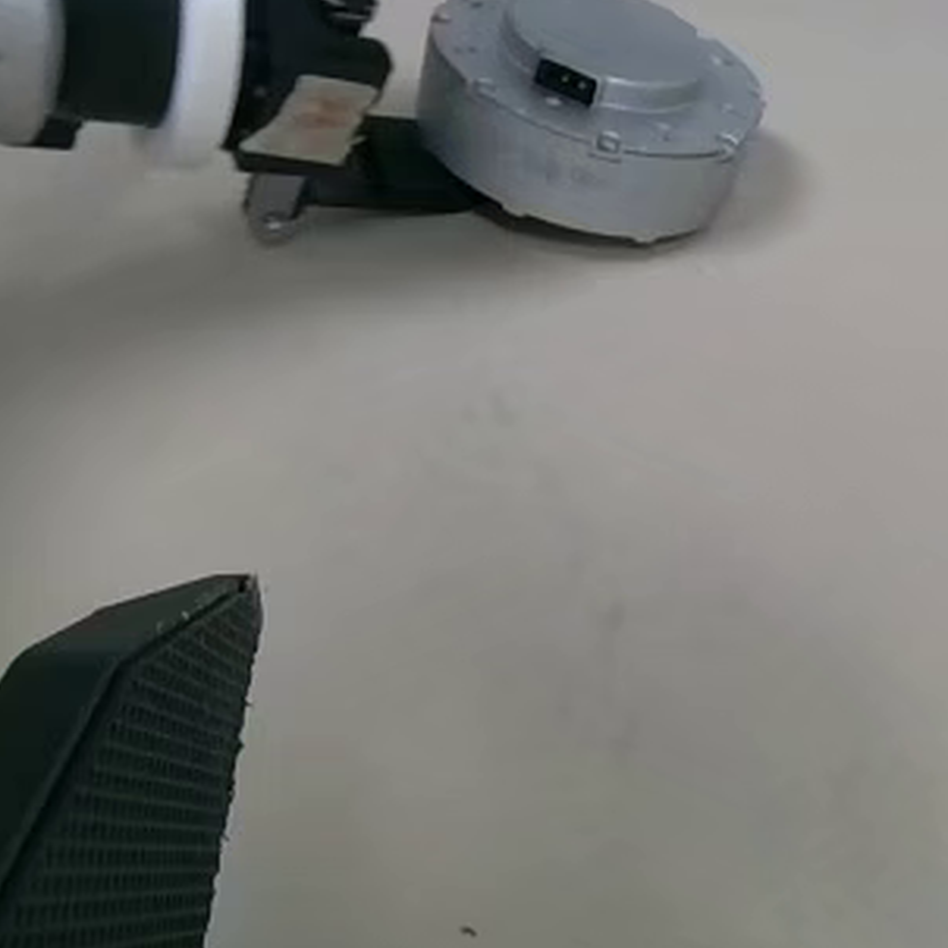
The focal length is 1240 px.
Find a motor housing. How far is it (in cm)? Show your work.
Location: (563, 152)
Opposite edges: (422, 75), (748, 140)
Span in pixels = √((748 − 422)² + (140 − 75)²) = 332 px
Physical span ≈ 8.2 cm
Distance = focal length × physical span ÷ span in pixels = 1240 × 8.2 ÷ 332 = 30.6 cm
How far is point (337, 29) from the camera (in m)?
0.258
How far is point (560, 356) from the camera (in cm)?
28.5
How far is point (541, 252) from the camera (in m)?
0.316
